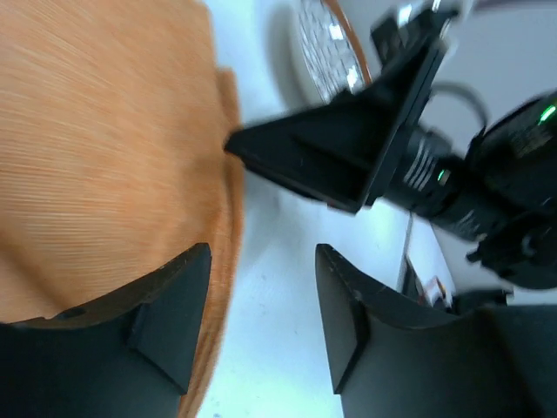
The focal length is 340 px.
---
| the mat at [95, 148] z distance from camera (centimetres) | 17.8 |
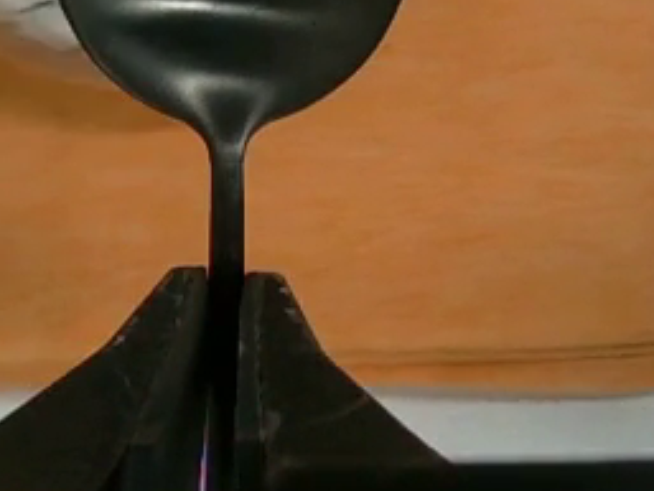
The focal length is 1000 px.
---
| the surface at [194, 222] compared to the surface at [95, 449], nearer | surface at [95, 449] |
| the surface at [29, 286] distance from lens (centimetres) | 28.6 |
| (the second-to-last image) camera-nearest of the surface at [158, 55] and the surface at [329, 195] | surface at [329, 195] |
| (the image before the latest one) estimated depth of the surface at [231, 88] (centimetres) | 26.7 |
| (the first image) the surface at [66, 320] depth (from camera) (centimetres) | 6.6 |
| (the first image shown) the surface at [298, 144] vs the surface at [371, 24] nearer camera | surface at [298, 144] |
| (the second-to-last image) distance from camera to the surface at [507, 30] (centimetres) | 50.3 |
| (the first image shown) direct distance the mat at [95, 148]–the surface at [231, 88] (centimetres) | 12.5 |
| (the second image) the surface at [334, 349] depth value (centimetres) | 30.8 |
